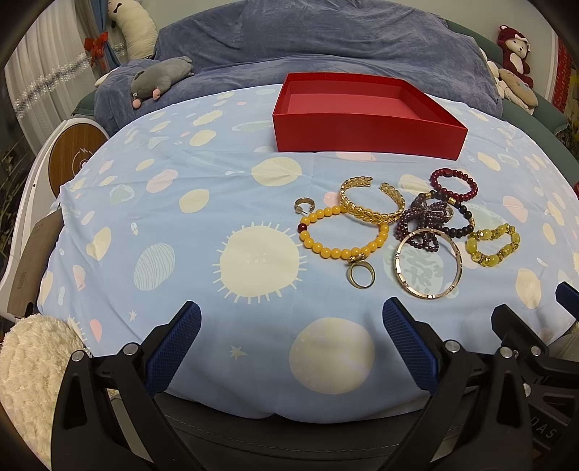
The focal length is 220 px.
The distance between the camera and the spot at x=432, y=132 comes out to 200 millimeters.
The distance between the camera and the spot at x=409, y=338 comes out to 78 millimeters.
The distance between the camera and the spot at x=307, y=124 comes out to 215 millimeters.
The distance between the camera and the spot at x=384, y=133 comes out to 214 millimeters.
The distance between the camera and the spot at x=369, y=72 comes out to 731 millimeters.
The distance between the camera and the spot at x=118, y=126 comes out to 819 millimeters.
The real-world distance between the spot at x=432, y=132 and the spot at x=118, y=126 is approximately 1325 millimeters.
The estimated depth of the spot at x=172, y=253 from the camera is 174 millimeters.
